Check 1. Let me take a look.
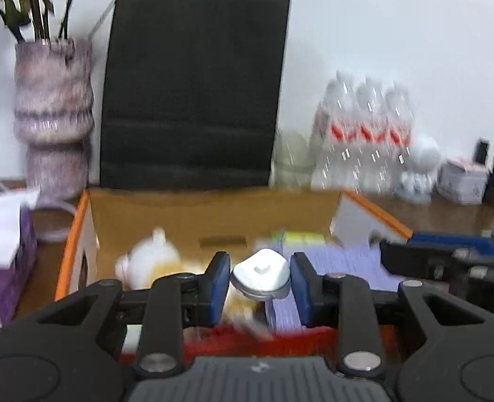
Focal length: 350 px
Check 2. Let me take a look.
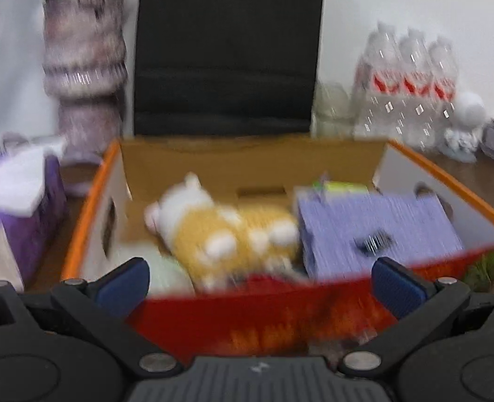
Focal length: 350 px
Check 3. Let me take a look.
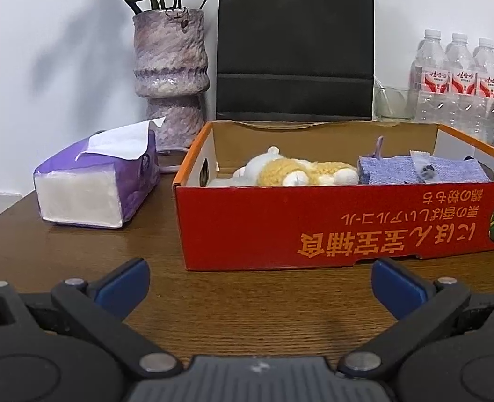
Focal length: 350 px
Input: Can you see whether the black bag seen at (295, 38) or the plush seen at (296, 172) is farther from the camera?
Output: the black bag
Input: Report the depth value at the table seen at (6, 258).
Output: approximately 28 cm
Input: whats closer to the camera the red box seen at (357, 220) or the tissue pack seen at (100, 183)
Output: the red box
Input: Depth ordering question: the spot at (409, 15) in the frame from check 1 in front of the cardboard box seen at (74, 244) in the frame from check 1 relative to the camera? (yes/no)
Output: no
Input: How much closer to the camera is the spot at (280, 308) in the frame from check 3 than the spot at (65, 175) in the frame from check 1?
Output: 26 cm
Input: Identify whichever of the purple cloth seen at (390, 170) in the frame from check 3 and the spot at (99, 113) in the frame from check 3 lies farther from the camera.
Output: the spot at (99, 113) in the frame from check 3
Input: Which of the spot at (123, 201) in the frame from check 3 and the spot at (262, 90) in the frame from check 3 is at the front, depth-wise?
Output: the spot at (123, 201) in the frame from check 3
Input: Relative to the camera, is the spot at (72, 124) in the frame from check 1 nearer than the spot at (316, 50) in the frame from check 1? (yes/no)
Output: yes
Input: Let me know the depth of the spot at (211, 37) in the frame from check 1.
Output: approximately 45 cm
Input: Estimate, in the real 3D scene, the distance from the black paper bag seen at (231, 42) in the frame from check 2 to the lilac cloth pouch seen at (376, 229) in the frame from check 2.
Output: approximately 32 cm
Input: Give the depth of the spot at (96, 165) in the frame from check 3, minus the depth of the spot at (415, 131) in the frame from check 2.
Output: -29 cm
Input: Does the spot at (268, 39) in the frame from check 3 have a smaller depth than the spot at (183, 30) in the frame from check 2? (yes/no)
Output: no
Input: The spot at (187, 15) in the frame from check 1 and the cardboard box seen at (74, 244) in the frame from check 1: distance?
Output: approximately 34 cm
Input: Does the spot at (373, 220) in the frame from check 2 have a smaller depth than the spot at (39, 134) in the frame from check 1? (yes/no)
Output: yes
